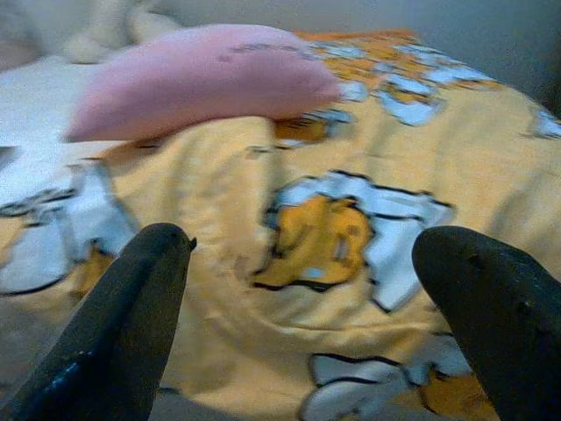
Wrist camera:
Estimate the camera's range to the spot at pixel x=350, y=315. In inches, please. Leave out the unit.
15.7

How far away from the viewer does the spot at pixel x=149, y=113 sit (inches)? Leave out the unit.
19.8

I need to know: is the spot at pixel x=180, y=302 over 8 in from the camera? True or false?
False.

the spot at pixel x=500, y=322 further from lens than the spot at pixel x=508, y=96
True or false?
False.

